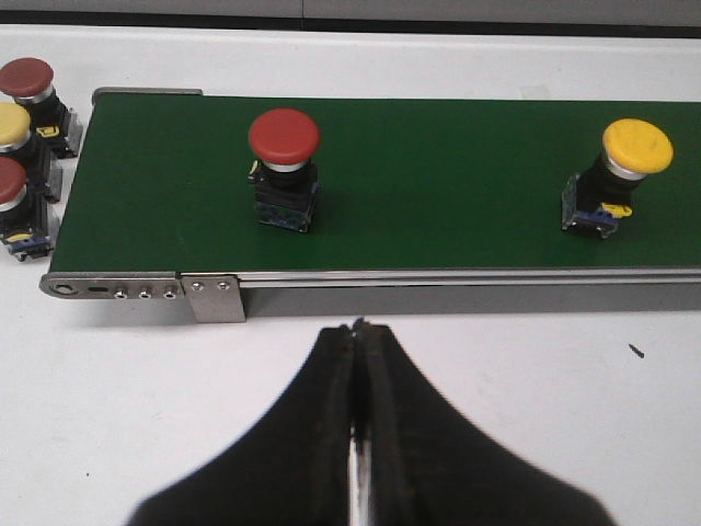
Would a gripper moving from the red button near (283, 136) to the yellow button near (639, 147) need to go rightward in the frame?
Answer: yes
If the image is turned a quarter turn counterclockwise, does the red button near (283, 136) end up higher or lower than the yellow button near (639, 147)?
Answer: lower
